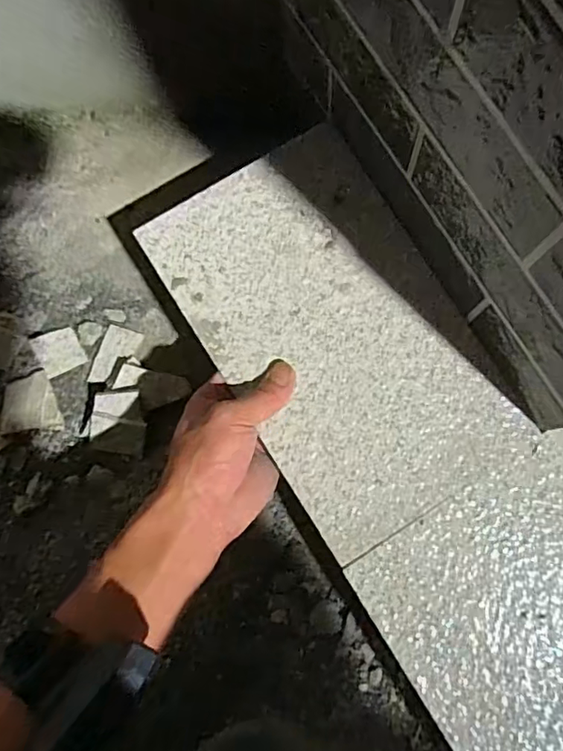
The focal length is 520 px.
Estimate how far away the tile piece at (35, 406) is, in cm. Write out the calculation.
Endpoints: (41, 369), (41, 430)
Real size: about 5.4 cm
Apparent size = 430 - 369 = 61 px
Distance from the camera = focal length * real size / apparent size = 520 * 5.4 / 61 = 46.0 cm
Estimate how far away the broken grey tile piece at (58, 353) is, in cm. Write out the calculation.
Endpoints: (37, 361), (79, 342)
Real size: about 4.2 cm
Apparent size = sqrt((79 - 37)^2 + (361 - 342)^2) = 46 px
Distance from the camera = focal length * real size / apparent size = 520 * 4.2 / 46 = 47.5 cm
